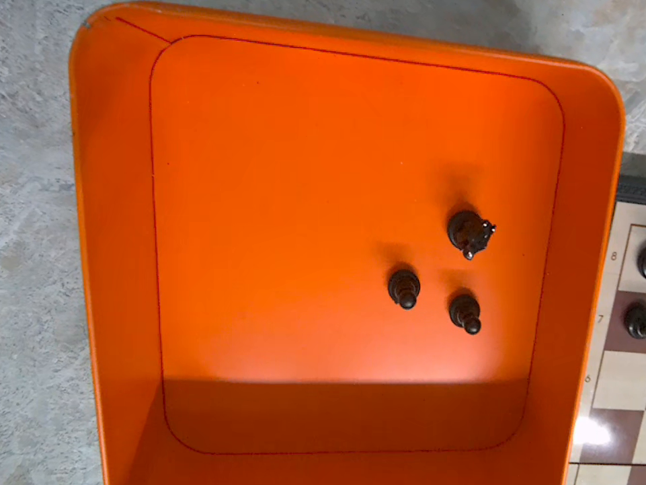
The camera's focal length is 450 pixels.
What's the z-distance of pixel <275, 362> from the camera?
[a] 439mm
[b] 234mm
[b] 234mm
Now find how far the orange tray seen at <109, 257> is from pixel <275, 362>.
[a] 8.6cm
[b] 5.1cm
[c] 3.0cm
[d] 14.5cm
[a] 8.6cm
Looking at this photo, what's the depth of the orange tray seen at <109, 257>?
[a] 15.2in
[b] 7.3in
[b] 7.3in
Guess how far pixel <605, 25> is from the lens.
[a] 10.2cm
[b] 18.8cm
[b] 18.8cm
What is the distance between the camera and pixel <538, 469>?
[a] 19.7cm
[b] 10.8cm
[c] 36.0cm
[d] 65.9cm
[a] 19.7cm
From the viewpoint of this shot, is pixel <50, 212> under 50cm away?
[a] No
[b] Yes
[b] Yes
